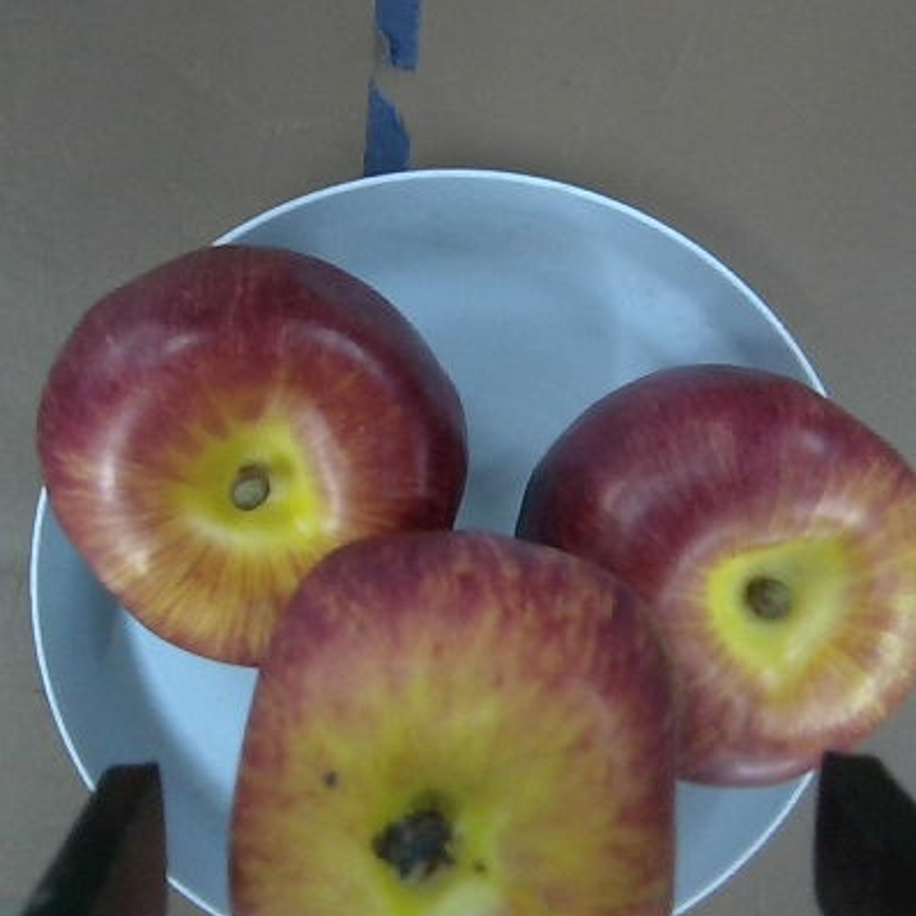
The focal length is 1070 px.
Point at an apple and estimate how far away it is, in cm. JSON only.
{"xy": [454, 767], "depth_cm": 12.7}
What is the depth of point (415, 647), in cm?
13.1
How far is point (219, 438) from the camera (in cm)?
17.3
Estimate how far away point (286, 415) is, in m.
0.17
